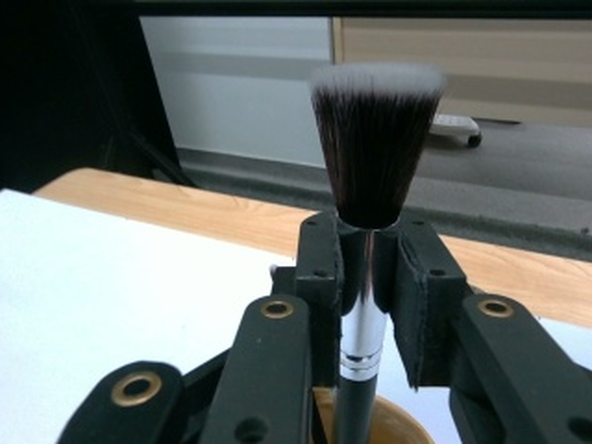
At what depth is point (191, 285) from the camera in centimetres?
35.1

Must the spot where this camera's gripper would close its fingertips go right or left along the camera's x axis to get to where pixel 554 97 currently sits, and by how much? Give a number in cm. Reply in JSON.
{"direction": "right", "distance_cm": 73.1}

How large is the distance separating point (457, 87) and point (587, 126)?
15.40 inches

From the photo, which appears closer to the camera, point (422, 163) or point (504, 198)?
point (504, 198)

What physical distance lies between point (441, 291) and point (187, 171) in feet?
5.959

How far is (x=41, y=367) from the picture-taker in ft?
0.992

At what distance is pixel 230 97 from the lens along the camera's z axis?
156.8 centimetres

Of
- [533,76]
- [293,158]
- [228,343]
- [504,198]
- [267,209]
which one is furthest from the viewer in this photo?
[293,158]

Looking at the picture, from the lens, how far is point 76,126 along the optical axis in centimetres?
143.4

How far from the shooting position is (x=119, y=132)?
4.829ft

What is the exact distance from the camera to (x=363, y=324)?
97mm

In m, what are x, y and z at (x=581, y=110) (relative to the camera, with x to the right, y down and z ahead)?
(0.824, -0.323, 1.092)

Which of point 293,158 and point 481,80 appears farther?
point 293,158

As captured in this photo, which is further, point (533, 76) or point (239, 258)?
point (533, 76)

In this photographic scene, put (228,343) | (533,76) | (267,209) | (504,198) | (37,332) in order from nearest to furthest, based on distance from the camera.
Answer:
(228,343) < (37,332) < (267,209) < (533,76) < (504,198)

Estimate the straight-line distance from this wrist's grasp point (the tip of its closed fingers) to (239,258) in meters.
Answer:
0.272

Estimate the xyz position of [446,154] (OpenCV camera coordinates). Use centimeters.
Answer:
(66.3, -29.7, 171.8)

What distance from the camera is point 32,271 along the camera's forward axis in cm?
39.3

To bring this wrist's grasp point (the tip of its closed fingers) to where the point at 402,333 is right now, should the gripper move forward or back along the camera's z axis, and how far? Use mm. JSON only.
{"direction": "back", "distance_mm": 24}

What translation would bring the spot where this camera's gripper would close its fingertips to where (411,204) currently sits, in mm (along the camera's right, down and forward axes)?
(413, -72, 1354)

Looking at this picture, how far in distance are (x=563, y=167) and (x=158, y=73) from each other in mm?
1676

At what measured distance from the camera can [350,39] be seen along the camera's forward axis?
1.269 metres

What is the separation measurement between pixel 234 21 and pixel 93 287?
1.252 metres

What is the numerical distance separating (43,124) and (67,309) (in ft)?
4.059

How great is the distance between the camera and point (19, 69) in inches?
49.38

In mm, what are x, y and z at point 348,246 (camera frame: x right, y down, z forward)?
(12, 6, 90)

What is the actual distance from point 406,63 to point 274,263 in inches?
43.09
